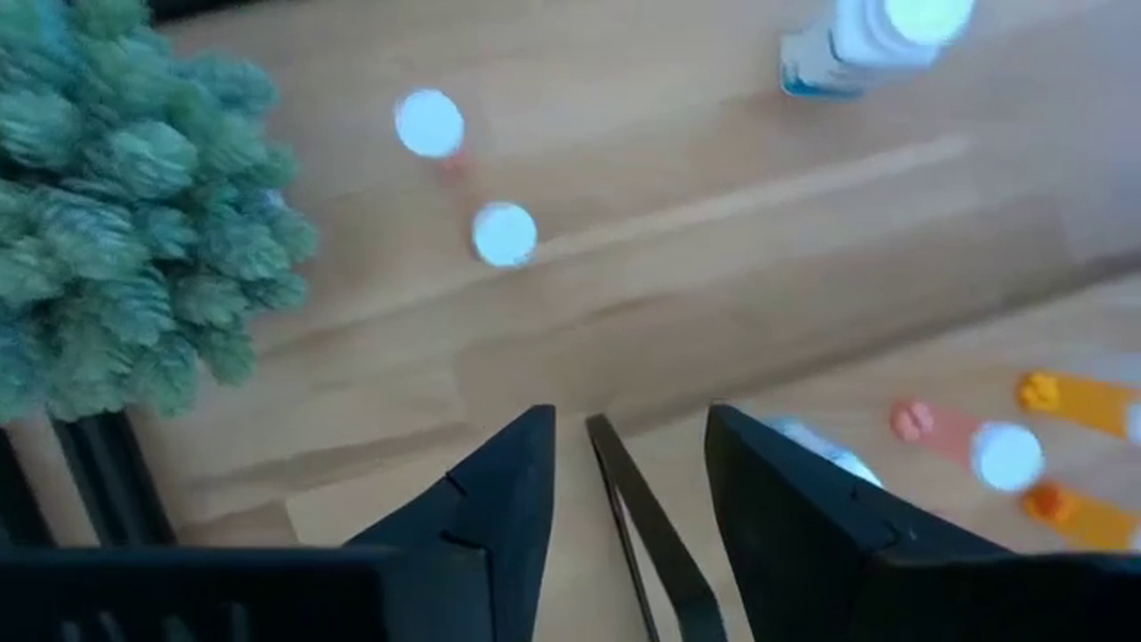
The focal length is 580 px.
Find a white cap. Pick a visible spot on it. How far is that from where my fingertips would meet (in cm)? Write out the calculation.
Where the fingertips would meet: at (629, 427), depth ~ 11.0 cm
White cap: at (1008, 460), depth ~ 23.5 cm
Ahead = object depth - fingertip depth = 23.5 - 11.0 = 12.5 cm
Right of the fingertips ~ 16.8 cm
Down from the fingertips ~ 3.7 cm
Total distance = sqrt(ahead**2 + right**2 + down**2) = sqrt(12.5**2 + 16.8**2 + 3.7**2) = 21.3 cm
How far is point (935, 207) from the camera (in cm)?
32.8
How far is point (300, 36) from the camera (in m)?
0.28
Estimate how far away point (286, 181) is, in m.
0.22
